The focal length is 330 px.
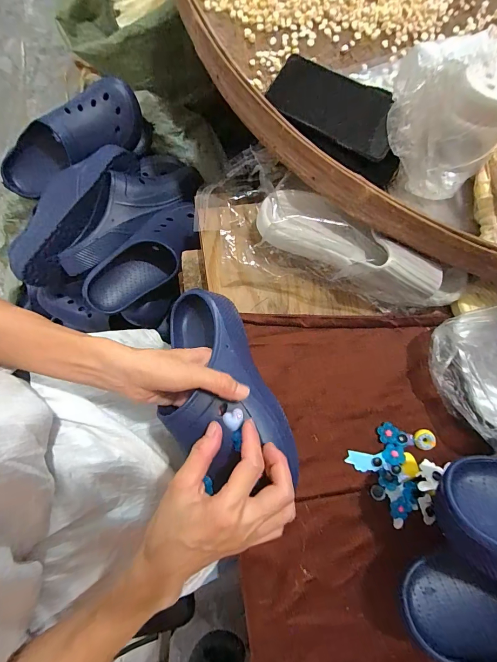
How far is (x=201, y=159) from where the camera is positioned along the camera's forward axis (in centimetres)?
86.3

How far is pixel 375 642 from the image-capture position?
365 mm

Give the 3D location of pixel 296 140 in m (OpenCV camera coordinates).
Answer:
(0.052, -0.203, 0.354)

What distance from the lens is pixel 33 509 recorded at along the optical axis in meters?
0.295

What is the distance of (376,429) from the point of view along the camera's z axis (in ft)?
1.335

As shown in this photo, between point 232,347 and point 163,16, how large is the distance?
86.7cm

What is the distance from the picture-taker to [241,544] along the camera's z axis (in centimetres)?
26.0

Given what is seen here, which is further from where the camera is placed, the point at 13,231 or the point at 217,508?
the point at 13,231

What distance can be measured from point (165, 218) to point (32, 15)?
158.2 cm

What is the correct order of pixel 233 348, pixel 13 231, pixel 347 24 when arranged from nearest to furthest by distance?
pixel 233 348, pixel 347 24, pixel 13 231

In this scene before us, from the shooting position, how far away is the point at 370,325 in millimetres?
433

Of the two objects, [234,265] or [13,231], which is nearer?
[234,265]

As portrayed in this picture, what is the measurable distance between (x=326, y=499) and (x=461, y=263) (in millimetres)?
310

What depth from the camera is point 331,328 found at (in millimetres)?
431

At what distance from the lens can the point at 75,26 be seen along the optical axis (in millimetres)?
893

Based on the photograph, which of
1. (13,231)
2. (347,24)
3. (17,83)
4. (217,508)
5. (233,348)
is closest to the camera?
(217,508)

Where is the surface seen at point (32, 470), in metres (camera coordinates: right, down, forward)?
(-0.181, 0.117, 0.279)

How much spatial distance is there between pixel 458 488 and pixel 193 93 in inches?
42.20

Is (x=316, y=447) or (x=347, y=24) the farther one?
(x=347, y=24)

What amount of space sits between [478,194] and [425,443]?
302 millimetres

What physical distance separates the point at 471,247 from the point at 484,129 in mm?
117

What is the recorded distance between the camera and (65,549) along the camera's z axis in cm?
35.2

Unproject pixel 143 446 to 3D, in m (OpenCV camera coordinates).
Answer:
(-0.136, 0.151, 0.432)
